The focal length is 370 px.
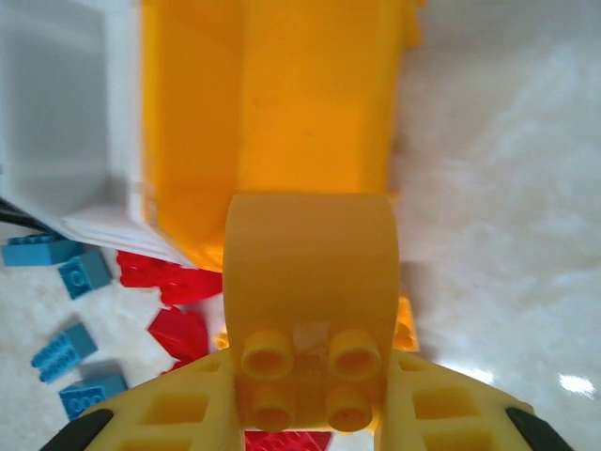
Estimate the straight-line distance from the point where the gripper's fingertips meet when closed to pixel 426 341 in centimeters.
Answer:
16.1

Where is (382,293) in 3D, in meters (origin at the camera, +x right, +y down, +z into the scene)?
(0.016, 0.013, 0.072)

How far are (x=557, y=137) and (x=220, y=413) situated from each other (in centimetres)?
20.5

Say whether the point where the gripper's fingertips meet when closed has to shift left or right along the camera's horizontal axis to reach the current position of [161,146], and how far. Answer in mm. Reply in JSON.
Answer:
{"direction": "left", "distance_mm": 70}

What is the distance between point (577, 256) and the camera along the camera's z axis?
19.2 centimetres

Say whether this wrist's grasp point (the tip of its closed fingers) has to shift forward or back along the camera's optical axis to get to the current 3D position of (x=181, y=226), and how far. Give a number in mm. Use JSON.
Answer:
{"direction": "forward", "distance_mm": 113}

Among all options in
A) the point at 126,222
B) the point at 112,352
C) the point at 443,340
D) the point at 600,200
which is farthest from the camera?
the point at 112,352

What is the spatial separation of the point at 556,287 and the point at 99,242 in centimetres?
29.9

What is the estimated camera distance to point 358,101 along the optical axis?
216 mm

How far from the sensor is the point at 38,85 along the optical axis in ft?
0.788

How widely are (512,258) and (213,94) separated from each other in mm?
193

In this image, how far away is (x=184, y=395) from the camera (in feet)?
0.229

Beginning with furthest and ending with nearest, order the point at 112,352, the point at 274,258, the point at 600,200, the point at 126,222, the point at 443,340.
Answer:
the point at 112,352, the point at 126,222, the point at 443,340, the point at 600,200, the point at 274,258

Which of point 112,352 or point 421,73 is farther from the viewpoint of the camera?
point 112,352

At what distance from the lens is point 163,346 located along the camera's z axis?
11.38 inches

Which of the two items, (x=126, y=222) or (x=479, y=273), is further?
(x=126, y=222)

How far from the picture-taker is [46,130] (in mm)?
247

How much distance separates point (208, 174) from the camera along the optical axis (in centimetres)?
22.1

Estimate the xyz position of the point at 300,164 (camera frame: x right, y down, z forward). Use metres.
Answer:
(0.000, -0.041, 0.235)

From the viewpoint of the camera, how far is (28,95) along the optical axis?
236mm

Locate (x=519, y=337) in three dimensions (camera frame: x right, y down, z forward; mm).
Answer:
(125, 62, 209)

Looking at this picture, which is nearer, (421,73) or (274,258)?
(274,258)

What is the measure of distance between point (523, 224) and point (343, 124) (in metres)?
0.115

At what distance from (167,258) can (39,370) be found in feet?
0.719

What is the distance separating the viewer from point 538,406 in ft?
0.694

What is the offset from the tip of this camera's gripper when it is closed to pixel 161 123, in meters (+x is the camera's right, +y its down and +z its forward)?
(-0.069, -0.088, 0.089)
